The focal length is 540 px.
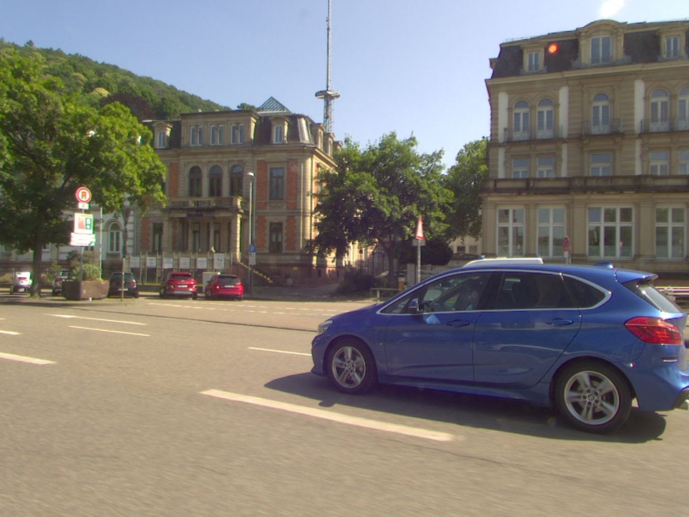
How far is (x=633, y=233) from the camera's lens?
31.0 metres

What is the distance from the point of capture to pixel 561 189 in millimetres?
31882

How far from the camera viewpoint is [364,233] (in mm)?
32735

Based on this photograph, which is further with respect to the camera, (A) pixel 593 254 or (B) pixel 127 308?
(A) pixel 593 254

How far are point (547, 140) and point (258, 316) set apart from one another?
2849 centimetres

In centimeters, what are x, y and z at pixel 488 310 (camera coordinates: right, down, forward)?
(156, 54, 580)

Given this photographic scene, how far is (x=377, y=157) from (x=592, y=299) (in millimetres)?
30481

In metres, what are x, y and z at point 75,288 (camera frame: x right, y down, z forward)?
(-11.04, 1.19, 22.18)

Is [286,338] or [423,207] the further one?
[423,207]

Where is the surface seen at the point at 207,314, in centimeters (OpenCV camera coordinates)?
(-453, 177, 1777)

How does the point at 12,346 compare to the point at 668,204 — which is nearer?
the point at 12,346

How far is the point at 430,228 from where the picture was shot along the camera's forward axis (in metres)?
34.6

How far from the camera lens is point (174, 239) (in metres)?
44.4

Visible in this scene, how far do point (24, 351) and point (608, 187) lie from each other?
30.8 m

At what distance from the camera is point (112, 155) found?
2268cm

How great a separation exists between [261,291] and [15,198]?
16.7 m

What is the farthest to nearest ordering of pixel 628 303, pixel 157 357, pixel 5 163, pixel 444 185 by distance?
pixel 444 185
pixel 5 163
pixel 157 357
pixel 628 303

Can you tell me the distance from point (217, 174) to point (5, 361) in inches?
1433

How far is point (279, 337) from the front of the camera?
12428 millimetres

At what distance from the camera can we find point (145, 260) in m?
44.8

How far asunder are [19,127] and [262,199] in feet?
66.4

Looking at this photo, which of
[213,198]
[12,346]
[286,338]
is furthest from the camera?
[213,198]

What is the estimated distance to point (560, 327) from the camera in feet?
16.8
